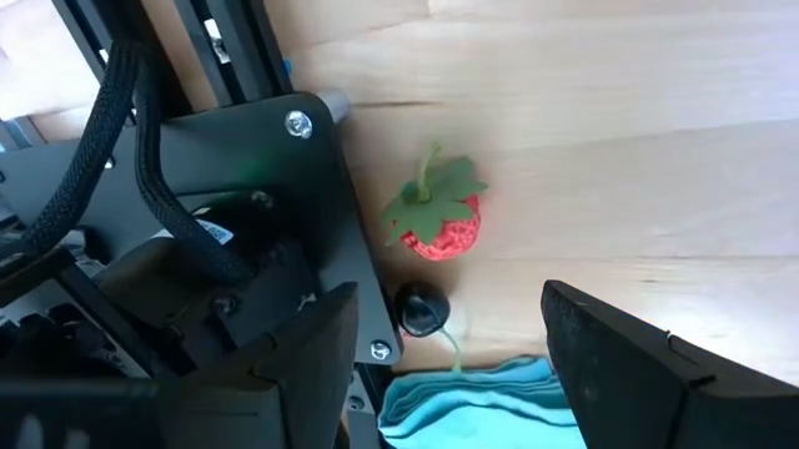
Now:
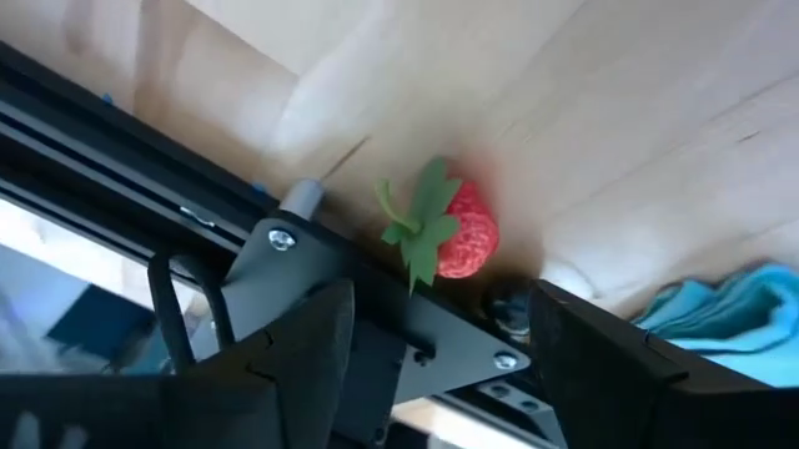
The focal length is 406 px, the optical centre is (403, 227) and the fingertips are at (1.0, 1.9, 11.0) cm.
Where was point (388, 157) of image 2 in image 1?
[429, 129]
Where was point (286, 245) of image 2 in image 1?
[301, 133]
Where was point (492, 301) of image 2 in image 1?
[411, 295]
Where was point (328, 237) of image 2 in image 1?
[333, 154]
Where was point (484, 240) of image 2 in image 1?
[468, 241]
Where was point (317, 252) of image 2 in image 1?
[311, 157]
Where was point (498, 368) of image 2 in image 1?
[371, 354]
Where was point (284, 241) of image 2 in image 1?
[300, 128]
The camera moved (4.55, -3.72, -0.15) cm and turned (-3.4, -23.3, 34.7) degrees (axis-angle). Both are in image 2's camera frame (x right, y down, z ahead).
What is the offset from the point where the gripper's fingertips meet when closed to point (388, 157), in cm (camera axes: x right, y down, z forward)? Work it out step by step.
Same point in image 1: (429, 129)
Lens distortion: small
Without the rotation = (429, 129) rotated by (3.4, 23.3, -34.7) degrees = (522, 46)
Shift in x = 522 − 388 = 134 px
Pixels from centre = 522 − 403 = 119 px
Depth = (focal length × move right − pixels from centre × move ahead) ÷ shift = (406 × 4.55 − 119 × (-0.15)) ÷ 134 = (1847.3 − (-17.85)) ÷ 134 = 1865.15 ÷ 134 = 13.9 cm
Right of the camera = (x − centre x) × depth ÷ focal length = (388 − 403) × 13.9 ÷ 406 = -0.5 cm
Down from the camera = (y − centre y) × depth ÷ focal length = (157 − 227) × 13.9 ÷ 406 = -2.4 cm
Offset = (right, down, depth) − fingertips = (-0.5, -2.4, 13.9) − (1.0, 1.9, 11.0) = (-1.5, -4.3, 2.9) cm
Between the fingers? no
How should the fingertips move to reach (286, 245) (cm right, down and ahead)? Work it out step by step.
Same point in image 1: (301, 133)
Lens distortion: small
Without the rotation = (301, 133) rotated by (3.4, 23.3, -34.7) degrees = (417, 138)
Shift in x = 417 − 286 = 131 px
Pixels from centre = 417 − 403 = 14 px
Depth = (focal length × move right − pixels from centre × move ahead) ÷ shift = (406 × 4.55 − 14 × (-0.15)) ÷ 131 = (1847.3 − (-2.1)) ÷ 131 = 1849.4 ÷ 131 = 14.1 cm
Right of the camera = (x − centre x) × depth ÷ focal length = (286 − 403) × 14.1 ÷ 406 = -4.1 cm
Down from the camera = (y − centre y) × depth ÷ focal length = (245 − 227) × 14.1 ÷ 406 = 0.6 cm
Offset = (right, down, depth) − fingertips = (-4.1, 0.6, 14.1) − (1.0, 1.9, 11.0) = (-5.1, -1.3, 3.1) cm
Between the fingers? no
